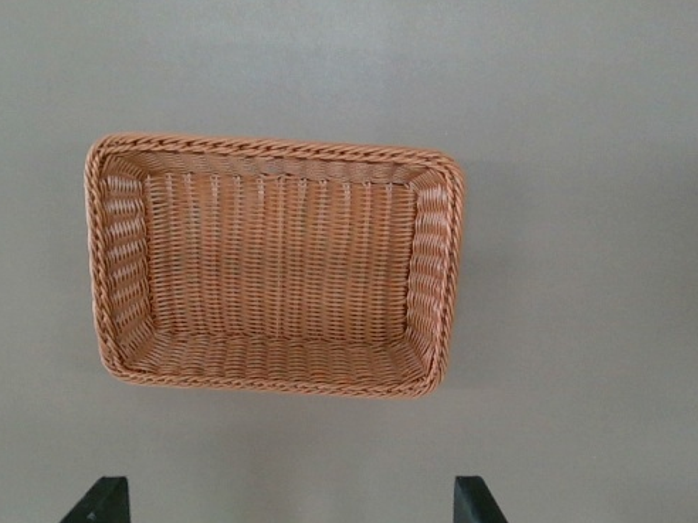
how far between the spot at pixel 206,336 and the spot at pixel 297,380
I need it in inches. Format: JSON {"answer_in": 4.5}
Is the spot at pixel 437,10 less than 37 inches from the camera? Format: JSON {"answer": true}
Estimate the real-world distance between the spot at pixel 536,474 and the spot at pixel 185,155. I need it in inches. Format: JSON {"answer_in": 20.4}
What's the distance from my viewpoint to the spot at pixel 366,220? I need it in inches. Format: JSON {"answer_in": 21.7}
whether the spot at pixel 206,336 is farther from the viewer than the spot at pixel 185,155
Format: JSON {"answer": true}
Report the point-to-point distance between the spot at pixel 629,201 and the spot at pixel 366,220. I need it in inches. Format: JSON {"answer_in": 10.4}
